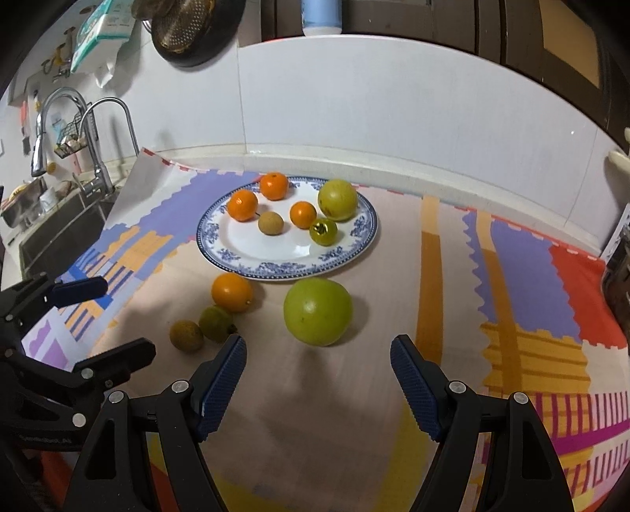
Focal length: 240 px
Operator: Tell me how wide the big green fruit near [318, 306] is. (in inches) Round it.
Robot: 2 inches.
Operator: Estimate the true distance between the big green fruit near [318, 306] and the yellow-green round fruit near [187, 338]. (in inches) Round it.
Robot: 4 inches.
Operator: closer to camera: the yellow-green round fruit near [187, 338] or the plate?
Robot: The yellow-green round fruit.
